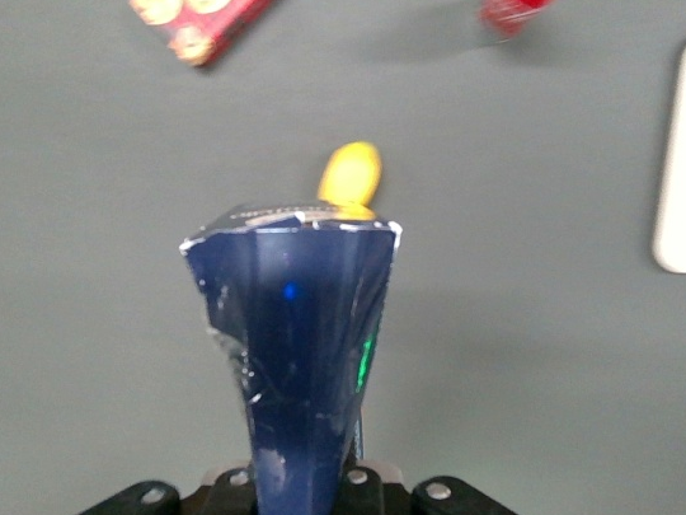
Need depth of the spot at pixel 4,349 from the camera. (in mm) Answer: Estimated at 637 mm.
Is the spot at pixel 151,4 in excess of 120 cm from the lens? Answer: No
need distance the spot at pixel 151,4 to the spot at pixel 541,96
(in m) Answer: About 0.433 m apart.
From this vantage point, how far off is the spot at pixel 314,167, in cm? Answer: Close to 58.0 cm.
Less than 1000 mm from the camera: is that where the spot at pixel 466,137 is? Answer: Yes
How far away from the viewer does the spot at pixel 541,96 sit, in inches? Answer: Close to 21.9 in.
